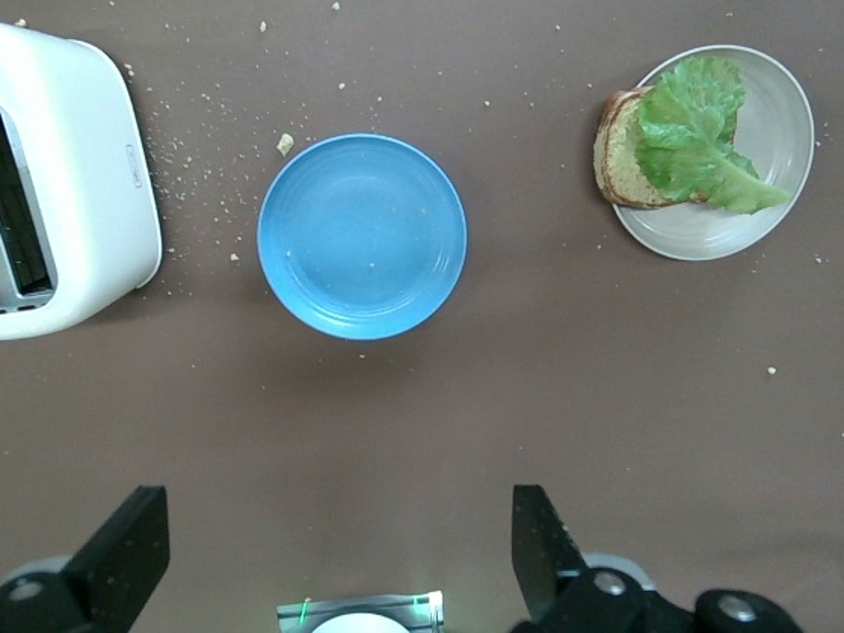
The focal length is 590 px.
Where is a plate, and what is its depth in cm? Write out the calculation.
Position in the image: (363, 236)
Endpoints: (258, 237), (465, 237)
Size in pixels = 465 − 258 = 207 px
Real size ≈ 19.7 cm
Distance from the camera = focal length × real size ÷ size in pixels = 590 × 19.7 ÷ 207 = 56.1 cm
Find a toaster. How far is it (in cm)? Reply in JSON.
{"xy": [30, 108], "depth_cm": 39.0}
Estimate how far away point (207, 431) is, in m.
0.630
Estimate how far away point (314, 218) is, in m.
0.567
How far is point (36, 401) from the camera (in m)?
0.615
